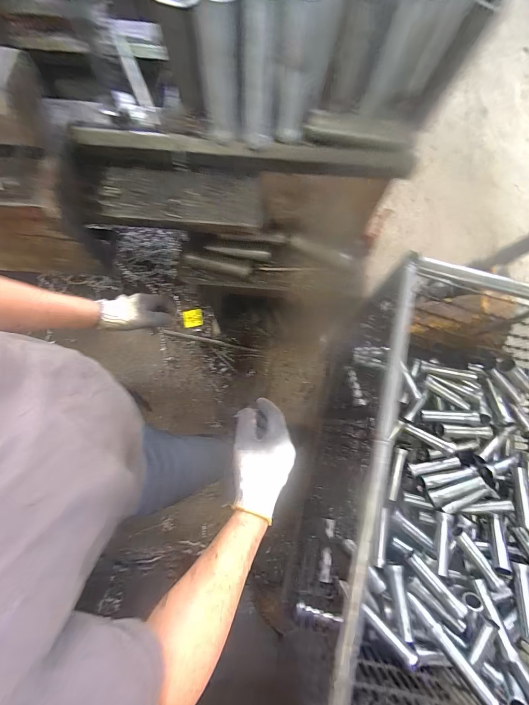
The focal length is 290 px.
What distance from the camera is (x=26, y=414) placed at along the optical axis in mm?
248

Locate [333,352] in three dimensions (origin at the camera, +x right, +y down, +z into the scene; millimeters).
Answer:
(298, 1, 1251)

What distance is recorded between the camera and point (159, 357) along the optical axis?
130.0 cm

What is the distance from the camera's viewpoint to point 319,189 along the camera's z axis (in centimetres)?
66.1

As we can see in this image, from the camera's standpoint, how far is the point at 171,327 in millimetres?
1317

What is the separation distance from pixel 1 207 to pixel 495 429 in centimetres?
147.0

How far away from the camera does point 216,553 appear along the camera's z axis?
338mm

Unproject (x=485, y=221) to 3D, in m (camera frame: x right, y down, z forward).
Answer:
(1.150, -0.683, 1.513)

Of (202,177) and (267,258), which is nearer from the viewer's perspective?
(202,177)

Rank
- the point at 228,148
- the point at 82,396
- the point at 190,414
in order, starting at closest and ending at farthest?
the point at 82,396 → the point at 228,148 → the point at 190,414

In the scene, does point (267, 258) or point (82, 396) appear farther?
point (267, 258)

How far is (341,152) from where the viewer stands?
53.5 cm

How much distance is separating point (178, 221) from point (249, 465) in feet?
1.645

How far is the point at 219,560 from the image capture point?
1.093ft

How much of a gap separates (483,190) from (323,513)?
181.1cm

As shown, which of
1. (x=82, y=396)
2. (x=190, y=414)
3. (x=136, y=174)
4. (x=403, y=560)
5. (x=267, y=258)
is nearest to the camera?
(x=82, y=396)

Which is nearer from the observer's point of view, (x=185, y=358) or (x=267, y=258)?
(x=267, y=258)

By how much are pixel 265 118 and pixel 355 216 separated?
1.106ft

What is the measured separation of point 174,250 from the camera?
1.239m

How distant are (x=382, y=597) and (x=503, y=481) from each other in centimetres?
58.1

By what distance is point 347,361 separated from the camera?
1221 millimetres

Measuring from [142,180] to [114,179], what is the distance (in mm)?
53

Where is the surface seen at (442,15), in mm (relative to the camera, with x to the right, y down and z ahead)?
(254, -482, 415)
